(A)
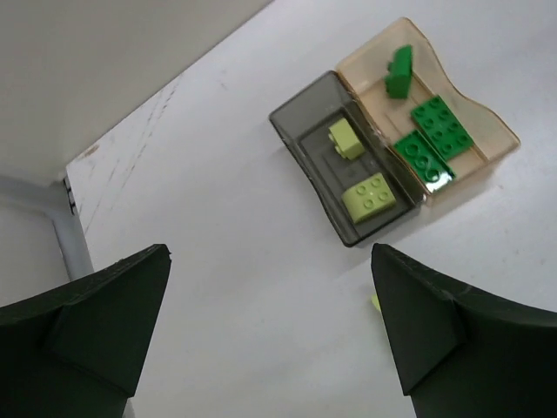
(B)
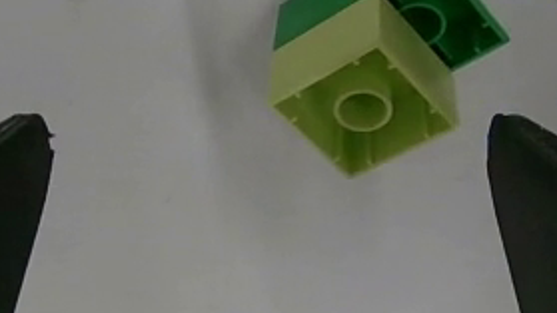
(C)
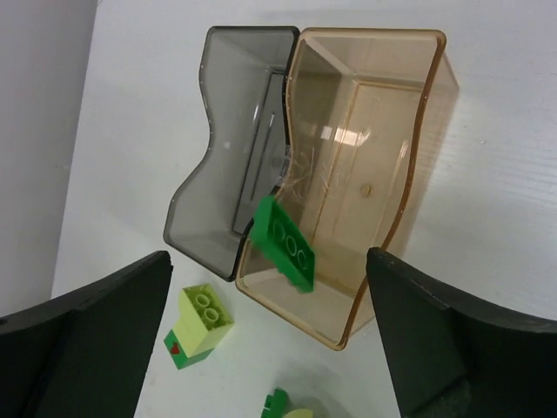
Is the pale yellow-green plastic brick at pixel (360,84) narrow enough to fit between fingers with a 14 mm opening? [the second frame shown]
No

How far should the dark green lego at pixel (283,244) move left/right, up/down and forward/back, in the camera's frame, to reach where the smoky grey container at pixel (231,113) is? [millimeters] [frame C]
41 mm left / 97 mm up / 66 mm forward

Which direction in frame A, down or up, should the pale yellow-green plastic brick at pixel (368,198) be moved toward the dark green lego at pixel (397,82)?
Up

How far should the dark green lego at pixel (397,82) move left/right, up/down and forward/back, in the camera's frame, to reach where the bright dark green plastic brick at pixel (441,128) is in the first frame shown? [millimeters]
43 mm right / 47 mm down / 3 mm back

